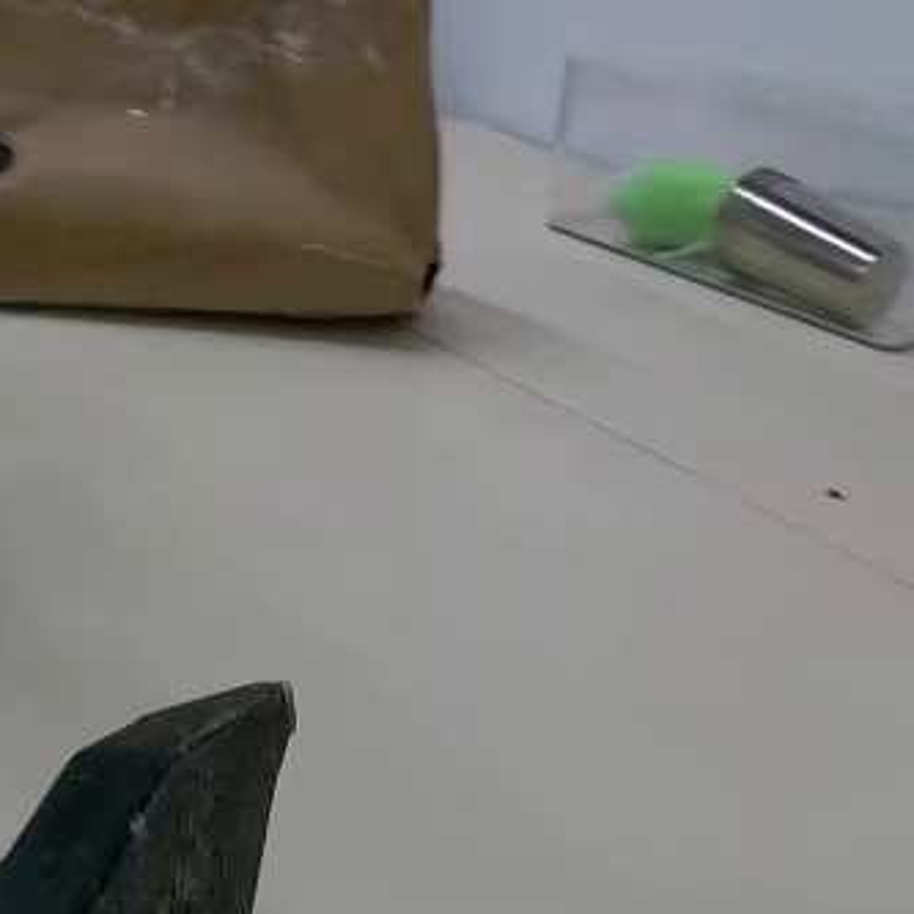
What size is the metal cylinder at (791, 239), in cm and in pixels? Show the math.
Actual size ≈ 10.3 cm
Opposite edges: (724, 206), (898, 293)
Size in the image = √((898 − 724)² + (293 − 206)²) = 195 px
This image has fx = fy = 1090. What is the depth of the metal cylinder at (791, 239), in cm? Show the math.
Distance from the camera = focal length × actual size / size in the image = 1090 × 10.3 / 195 = 57.6 cm
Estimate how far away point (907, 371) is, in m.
0.497
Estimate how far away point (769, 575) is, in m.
0.305
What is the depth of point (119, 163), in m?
0.382
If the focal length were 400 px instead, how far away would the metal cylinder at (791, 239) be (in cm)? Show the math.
Distance from the camera = focal length × actual size / size in the image = 400 × 10.3 / 195 = 21.1 cm
